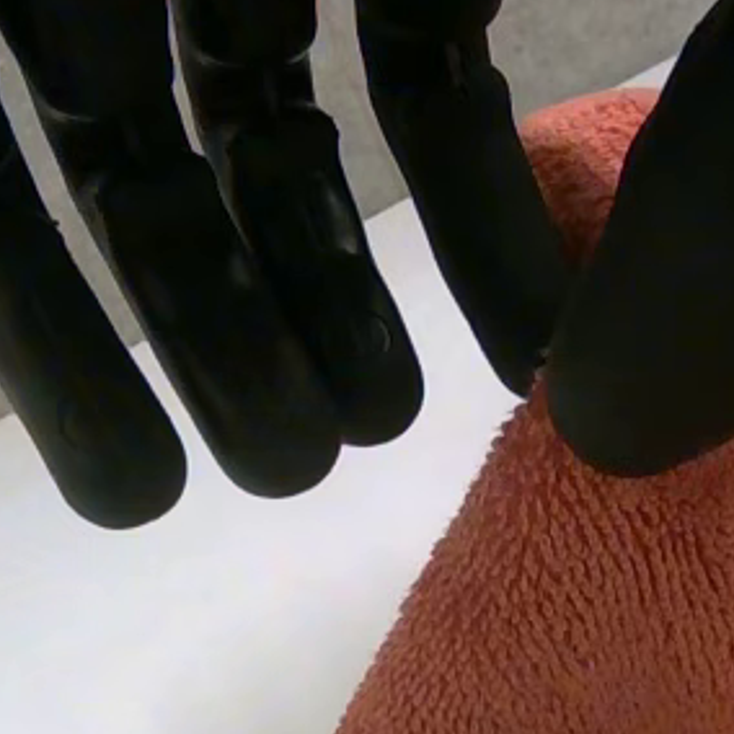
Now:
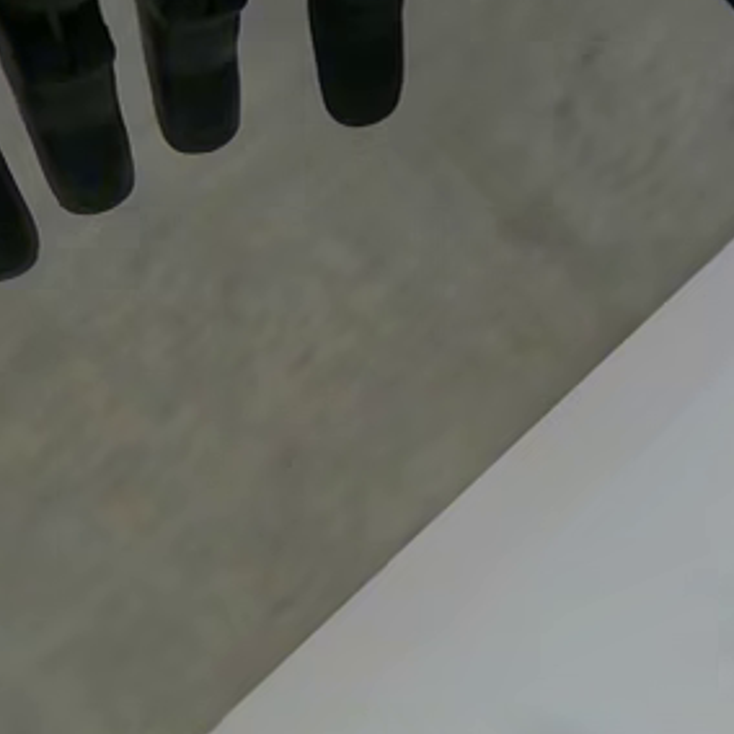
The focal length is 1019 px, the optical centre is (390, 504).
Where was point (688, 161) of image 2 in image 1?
[566, 15]
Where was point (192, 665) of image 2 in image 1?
out of view
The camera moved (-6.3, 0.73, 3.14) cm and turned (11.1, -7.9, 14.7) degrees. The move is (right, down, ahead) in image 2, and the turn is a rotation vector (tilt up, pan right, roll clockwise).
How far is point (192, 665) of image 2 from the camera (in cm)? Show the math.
In image 1: out of view, so can't triangulate
Depth by eye ~ 68.3 cm
